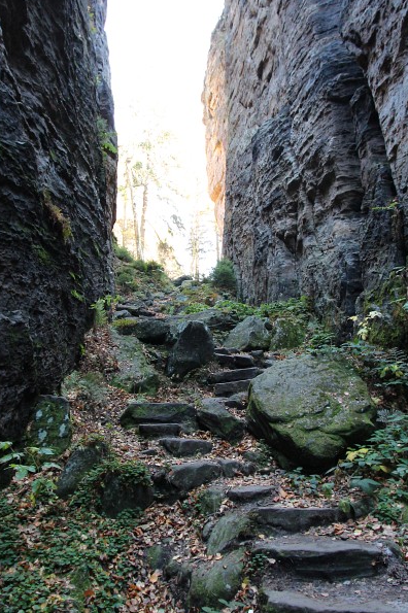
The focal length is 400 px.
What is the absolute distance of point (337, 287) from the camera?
938 centimetres

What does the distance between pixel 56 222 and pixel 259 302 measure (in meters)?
8.96

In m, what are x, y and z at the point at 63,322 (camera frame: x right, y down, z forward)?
(-2.26, 0.25, 6.36)

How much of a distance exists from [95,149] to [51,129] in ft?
8.64

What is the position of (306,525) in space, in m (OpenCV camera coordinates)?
(1.12, 2.39, 4.42)

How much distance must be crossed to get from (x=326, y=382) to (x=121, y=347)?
4.46 metres

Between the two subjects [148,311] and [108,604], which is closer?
[108,604]

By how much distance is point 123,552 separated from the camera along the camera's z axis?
4.36 meters

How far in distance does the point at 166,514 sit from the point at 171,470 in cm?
54

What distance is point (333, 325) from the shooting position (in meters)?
9.35

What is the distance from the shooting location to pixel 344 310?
898cm

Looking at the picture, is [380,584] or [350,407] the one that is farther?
[350,407]

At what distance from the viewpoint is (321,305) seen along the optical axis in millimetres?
10058

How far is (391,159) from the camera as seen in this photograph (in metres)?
8.21

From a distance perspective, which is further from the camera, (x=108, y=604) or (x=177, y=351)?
(x=177, y=351)

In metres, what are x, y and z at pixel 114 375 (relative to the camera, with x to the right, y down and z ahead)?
(-1.72, 1.32, 7.69)

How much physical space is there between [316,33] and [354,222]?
19.1ft

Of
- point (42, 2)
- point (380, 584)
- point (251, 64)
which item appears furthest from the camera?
point (251, 64)

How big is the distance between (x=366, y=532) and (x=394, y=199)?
20.6 feet

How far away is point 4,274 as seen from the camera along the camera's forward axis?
189 inches

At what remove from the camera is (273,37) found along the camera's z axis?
13811 millimetres

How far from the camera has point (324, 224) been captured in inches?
412

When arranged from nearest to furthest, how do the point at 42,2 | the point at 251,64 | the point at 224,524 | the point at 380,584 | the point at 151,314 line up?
1. the point at 380,584
2. the point at 224,524
3. the point at 42,2
4. the point at 151,314
5. the point at 251,64
